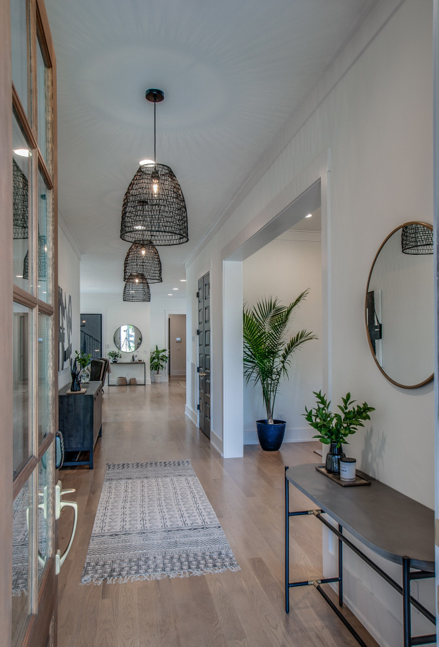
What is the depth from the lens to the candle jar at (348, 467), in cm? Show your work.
Opposite edges: (347, 457), (347, 481)
True size across the view ≈ 10.1 cm
Size in the image = 481 - 457 = 24 px
Focal length ≈ 470 px
Distance from the camera = focal length · true size / size in the image = 470 · 10.1 / 24 = 197.8 cm
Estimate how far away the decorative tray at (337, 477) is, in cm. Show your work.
Opposite edges: (318, 471), (370, 480)
True size across the view ≈ 22.5 cm
Size in the image = √((370 - 318)² + (480 - 471)²) = 53 px
Distance from the camera = focal length · true size / size in the image = 470 · 22.5 / 53 = 199.5 cm
